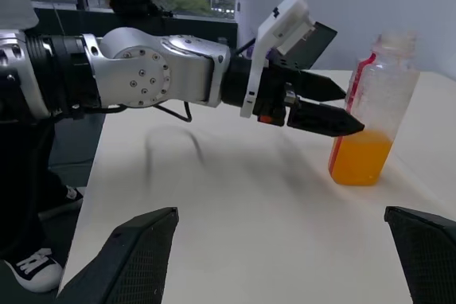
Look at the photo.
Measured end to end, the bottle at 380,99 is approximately 15.6 cm.
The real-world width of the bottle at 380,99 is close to 6.0 cm.
